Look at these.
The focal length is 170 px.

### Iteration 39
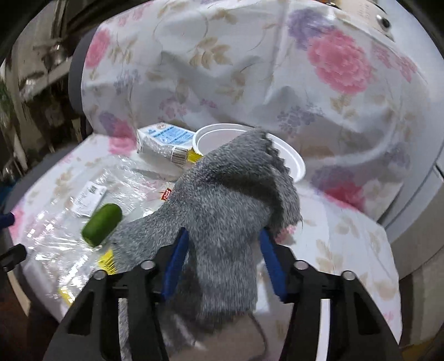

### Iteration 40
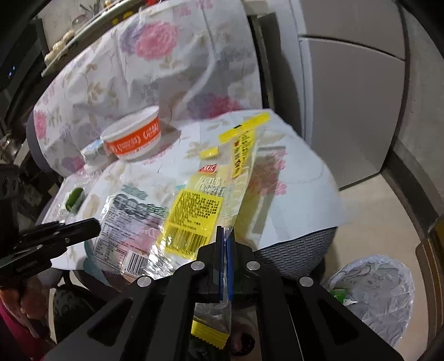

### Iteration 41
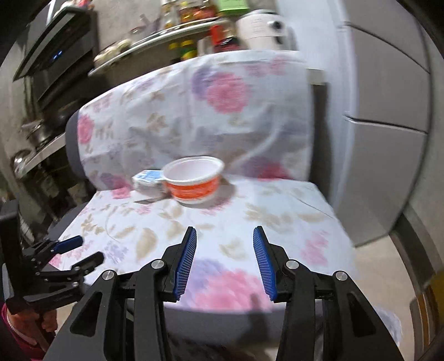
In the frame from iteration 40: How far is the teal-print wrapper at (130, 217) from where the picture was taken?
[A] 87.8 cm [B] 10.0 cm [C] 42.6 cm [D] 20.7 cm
D

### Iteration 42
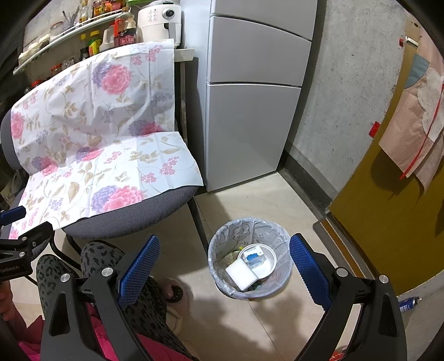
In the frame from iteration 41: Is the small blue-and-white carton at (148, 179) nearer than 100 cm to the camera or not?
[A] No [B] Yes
B
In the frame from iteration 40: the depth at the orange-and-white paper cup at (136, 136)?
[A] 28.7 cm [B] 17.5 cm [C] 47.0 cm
A
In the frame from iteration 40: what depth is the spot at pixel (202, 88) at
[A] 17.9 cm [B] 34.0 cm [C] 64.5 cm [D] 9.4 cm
B
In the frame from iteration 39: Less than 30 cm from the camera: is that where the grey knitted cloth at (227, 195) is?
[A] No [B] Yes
B
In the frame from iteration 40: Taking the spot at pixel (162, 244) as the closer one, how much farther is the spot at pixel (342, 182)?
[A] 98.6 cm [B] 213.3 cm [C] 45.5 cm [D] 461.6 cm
C
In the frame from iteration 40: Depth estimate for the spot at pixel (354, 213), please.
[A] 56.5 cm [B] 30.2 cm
A
